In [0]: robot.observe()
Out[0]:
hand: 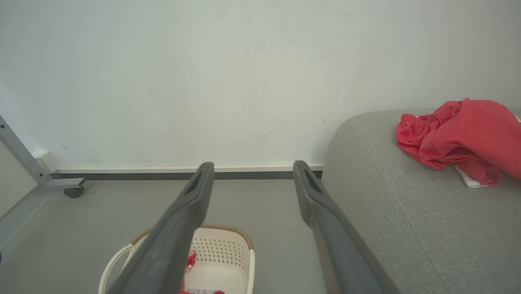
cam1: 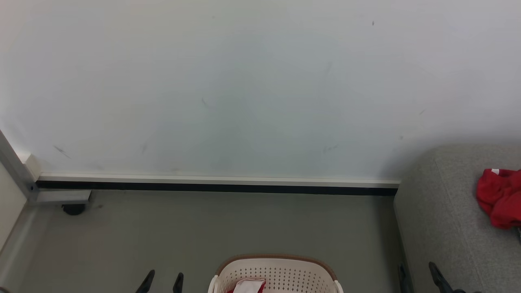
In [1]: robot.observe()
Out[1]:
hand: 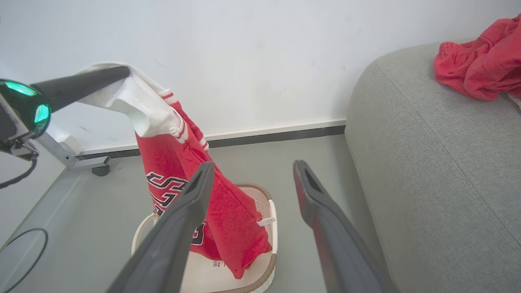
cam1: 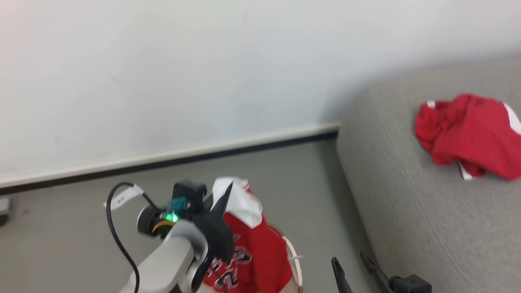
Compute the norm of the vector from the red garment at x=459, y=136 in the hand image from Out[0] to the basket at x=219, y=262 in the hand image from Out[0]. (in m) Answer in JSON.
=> {"answer_m": 0.570}
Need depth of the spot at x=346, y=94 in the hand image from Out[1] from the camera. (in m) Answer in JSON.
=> {"answer_m": 0.632}
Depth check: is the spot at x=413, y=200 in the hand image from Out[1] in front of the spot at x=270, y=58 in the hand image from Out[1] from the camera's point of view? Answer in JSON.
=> {"answer": true}
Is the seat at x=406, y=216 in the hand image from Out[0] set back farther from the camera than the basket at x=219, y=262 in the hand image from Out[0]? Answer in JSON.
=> {"answer": false}
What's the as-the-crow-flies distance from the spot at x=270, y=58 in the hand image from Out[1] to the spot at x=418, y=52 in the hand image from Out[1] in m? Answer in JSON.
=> {"answer_m": 0.352}
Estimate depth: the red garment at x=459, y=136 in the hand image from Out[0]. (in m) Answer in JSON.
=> {"answer_m": 0.247}
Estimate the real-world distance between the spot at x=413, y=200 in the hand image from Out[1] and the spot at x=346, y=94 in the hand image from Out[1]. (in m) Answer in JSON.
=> {"answer_m": 0.453}
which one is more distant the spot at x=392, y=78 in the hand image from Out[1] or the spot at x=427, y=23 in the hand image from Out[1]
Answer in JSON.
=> {"answer": "spot at x=427, y=23 in the hand image from Out[1]"}
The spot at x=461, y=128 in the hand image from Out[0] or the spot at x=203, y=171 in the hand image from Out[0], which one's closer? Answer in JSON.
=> {"answer": "spot at x=203, y=171 in the hand image from Out[0]"}
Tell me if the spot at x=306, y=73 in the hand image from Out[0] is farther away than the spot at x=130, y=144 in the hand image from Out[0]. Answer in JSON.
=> {"answer": false}
